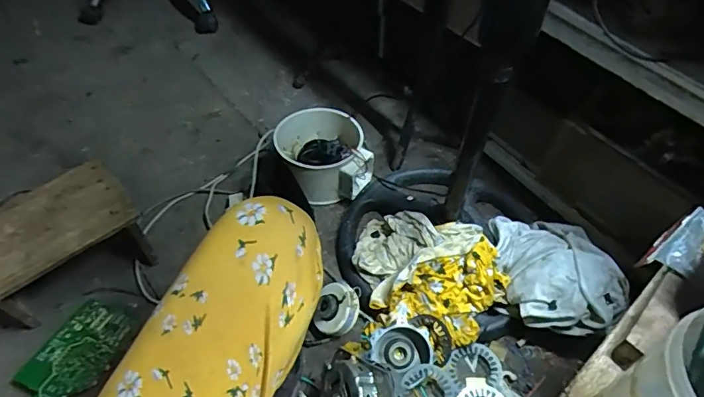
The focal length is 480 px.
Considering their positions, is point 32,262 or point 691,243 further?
point 32,262

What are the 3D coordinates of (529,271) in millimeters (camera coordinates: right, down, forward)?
(327, 133, 875)

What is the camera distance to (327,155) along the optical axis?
1018 millimetres

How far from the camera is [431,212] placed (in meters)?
1.00

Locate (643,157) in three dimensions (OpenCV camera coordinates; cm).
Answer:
(50.3, -7.2, 82.4)

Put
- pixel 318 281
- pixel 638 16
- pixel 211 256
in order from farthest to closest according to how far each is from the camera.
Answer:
pixel 638 16 > pixel 318 281 > pixel 211 256

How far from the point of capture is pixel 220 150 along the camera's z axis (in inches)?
46.92

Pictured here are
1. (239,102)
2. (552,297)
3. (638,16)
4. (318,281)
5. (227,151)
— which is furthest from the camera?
(239,102)

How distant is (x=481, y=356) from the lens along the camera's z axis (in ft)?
2.80

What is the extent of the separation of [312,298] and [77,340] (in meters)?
0.55

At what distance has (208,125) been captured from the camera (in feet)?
3.98

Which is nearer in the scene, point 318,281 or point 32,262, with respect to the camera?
point 318,281

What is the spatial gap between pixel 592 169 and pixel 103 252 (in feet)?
3.20

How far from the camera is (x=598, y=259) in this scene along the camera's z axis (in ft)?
2.85

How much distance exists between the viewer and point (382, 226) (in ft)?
3.28

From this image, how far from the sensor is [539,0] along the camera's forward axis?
553 millimetres

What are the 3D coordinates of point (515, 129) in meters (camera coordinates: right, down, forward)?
(0.350, -0.148, 1.022)

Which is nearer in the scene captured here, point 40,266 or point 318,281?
point 318,281

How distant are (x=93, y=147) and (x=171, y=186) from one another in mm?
245

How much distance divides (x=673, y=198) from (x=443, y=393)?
1.748 feet

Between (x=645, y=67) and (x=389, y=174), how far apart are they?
0.54 metres

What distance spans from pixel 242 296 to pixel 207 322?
1.54 inches

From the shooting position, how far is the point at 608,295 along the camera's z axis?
2.804 ft
